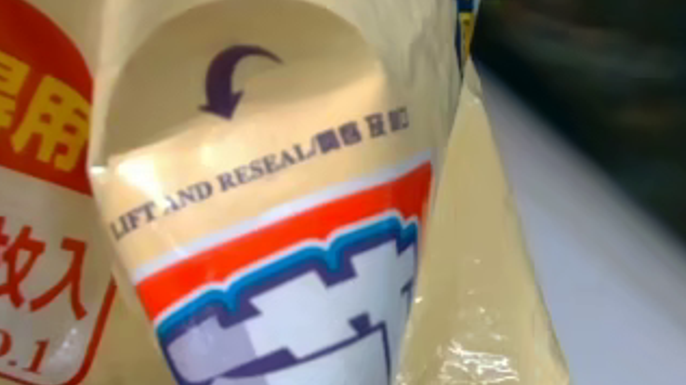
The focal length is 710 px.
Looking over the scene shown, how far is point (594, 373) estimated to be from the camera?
1.990 ft

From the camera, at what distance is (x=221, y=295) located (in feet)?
0.223

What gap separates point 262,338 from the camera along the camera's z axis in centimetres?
6.8

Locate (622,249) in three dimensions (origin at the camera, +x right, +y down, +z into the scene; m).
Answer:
(0.230, 0.048, 0.579)

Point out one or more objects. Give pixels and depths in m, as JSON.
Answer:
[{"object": "cream packet", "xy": [286, 306], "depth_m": 0.068}]

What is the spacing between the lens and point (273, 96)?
7.3 cm

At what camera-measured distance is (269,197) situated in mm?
69

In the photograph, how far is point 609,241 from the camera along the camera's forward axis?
0.582 m

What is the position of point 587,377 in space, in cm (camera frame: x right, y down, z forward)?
(21.6, 16.4, 61.1)

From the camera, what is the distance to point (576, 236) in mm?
586

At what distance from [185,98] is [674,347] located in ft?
1.923

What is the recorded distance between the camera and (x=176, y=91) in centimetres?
7.3
